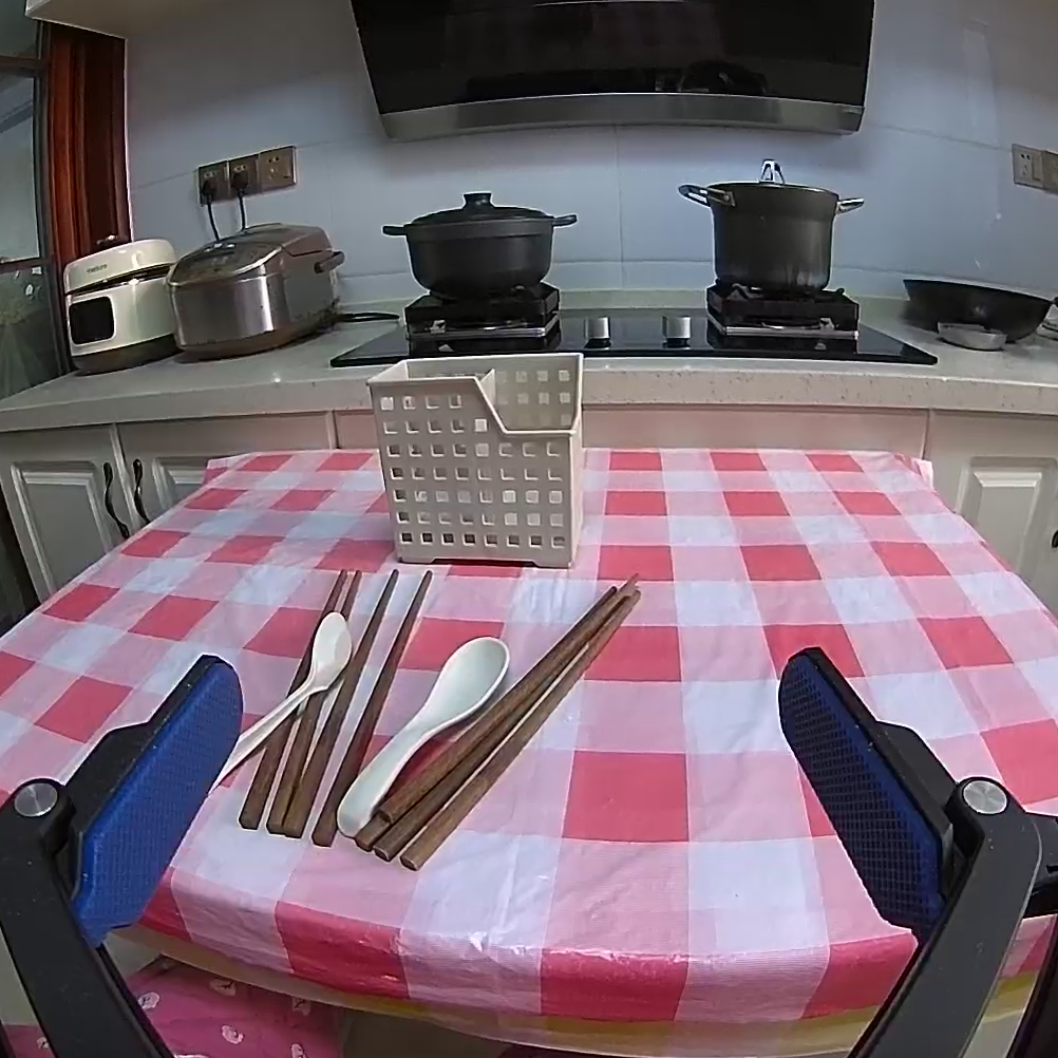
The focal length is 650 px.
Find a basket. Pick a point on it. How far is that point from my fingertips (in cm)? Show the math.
Where the fingertips would meet: at (517, 660), depth ≈ 12.9 cm
Basket: at (482, 442), depth ≈ 46.4 cm
Ahead = object depth - fingertip depth = 46.4 - 12.9 = 33.5 cm
Right of the fingertips ≈ -2.3 cm
Down from the fingertips ≈ -6.3 cm
Straight-line distance = √(ahead² + right² + down²) = √(33.5² + (-2.3)² + (-6.3)²) = 34.2 cm
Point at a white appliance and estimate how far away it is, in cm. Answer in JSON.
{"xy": [117, 299], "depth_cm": 102.9}
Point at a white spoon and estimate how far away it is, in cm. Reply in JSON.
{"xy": [475, 671], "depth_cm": 35.8}
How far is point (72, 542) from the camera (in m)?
0.975
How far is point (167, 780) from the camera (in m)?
0.081
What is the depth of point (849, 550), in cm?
47.8
